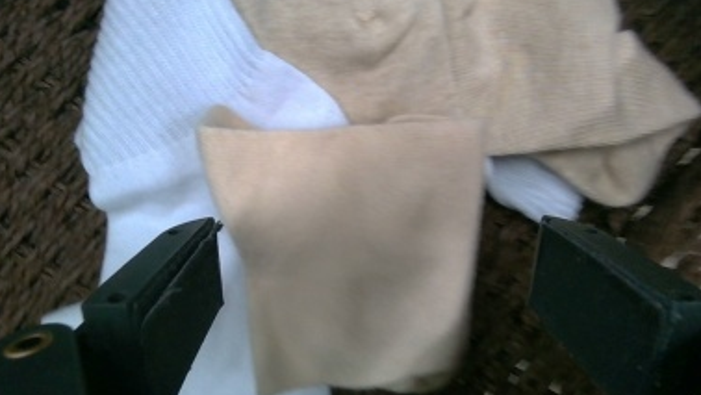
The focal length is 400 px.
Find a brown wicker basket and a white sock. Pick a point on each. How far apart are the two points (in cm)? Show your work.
Brown wicker basket: at (21, 217), depth ≈ 14.2 cm
White sock: at (523, 186), depth ≈ 15.2 cm
Gap in the image plane ≈ 18.4 cm
Depth gap = 15.2 − 14.2 = 1.0 cm
Total distance = √(gap in the image plane² + depth gap²) = √(18.4² + 1.0²) = 18.4 cm
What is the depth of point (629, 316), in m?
0.07
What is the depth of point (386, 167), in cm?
11.9
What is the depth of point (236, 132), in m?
0.12
